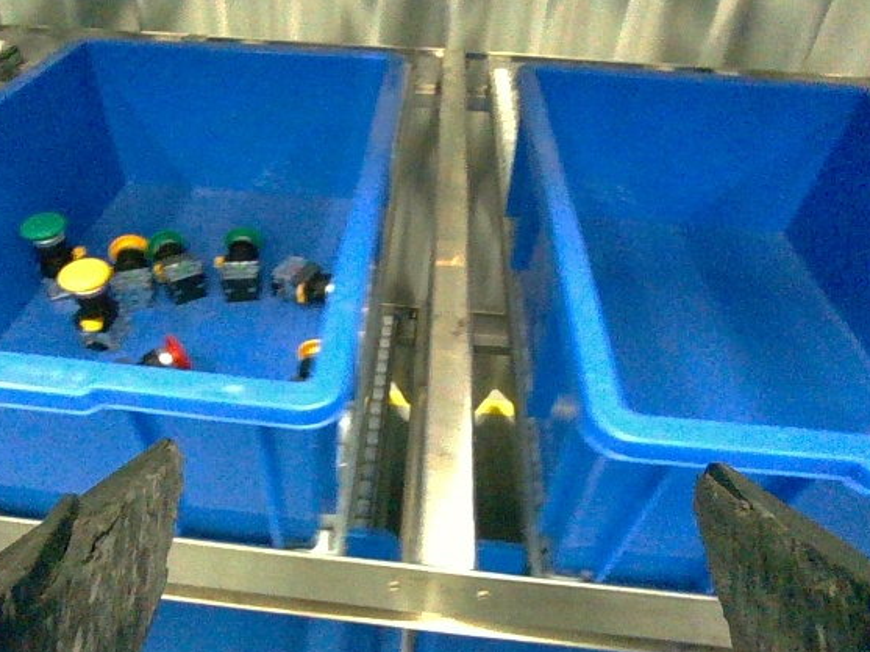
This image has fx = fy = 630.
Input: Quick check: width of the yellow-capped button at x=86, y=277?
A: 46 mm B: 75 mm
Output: A: 46 mm
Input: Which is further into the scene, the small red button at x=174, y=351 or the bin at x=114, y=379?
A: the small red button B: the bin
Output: A: the small red button
